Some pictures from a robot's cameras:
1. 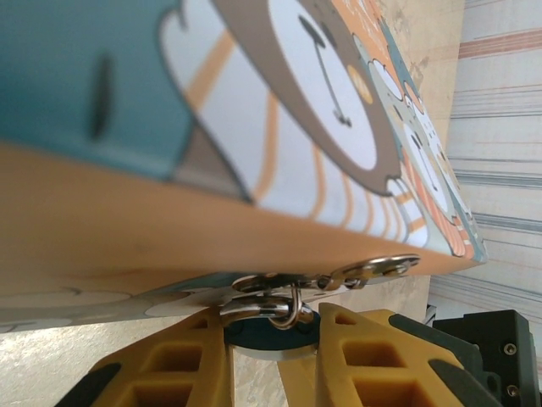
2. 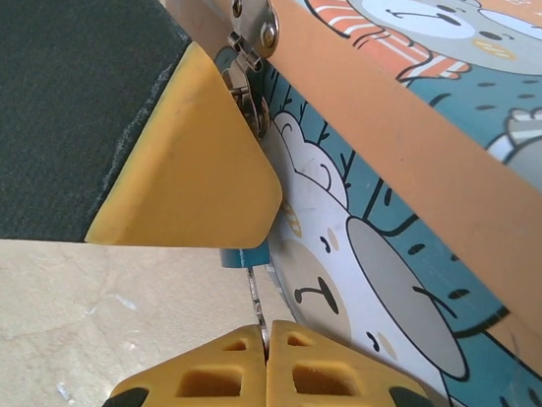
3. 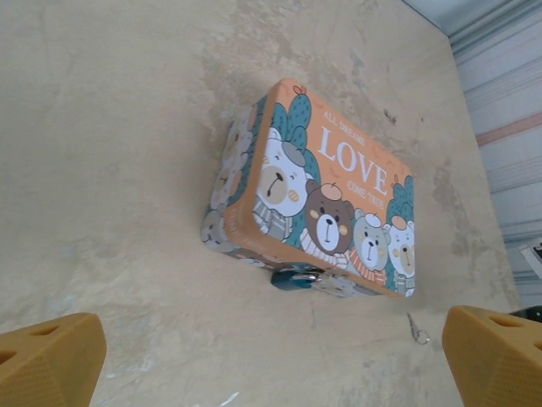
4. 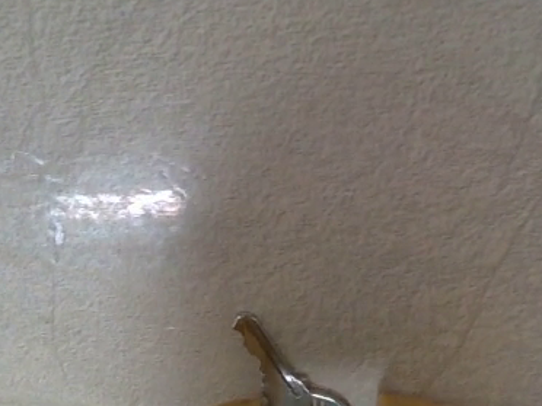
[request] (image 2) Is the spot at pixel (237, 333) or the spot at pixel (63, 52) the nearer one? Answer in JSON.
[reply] {"result": "spot at pixel (63, 52)"}
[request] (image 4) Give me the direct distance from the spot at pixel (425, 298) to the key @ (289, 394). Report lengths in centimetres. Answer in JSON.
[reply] {"result_cm": 2.8}
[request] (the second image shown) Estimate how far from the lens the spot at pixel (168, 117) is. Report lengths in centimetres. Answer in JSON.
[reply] {"result_cm": 6.5}
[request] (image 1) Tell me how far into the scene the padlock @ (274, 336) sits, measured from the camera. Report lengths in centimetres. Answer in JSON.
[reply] {"result_cm": 8.3}
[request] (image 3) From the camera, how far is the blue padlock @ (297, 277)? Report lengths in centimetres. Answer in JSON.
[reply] {"result_cm": 27.2}
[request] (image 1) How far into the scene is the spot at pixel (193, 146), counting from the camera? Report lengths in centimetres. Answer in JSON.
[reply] {"result_cm": 3.3}
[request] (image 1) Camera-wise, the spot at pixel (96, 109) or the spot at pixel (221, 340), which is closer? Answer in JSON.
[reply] {"result": "spot at pixel (96, 109)"}
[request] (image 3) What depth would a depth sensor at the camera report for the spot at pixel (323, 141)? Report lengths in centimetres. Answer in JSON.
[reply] {"result_cm": 26.5}
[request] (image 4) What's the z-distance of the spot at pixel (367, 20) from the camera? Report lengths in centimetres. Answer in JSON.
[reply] {"result_cm": 5.9}
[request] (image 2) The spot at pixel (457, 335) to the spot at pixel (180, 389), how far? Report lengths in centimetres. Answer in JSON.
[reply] {"result_cm": 5.1}
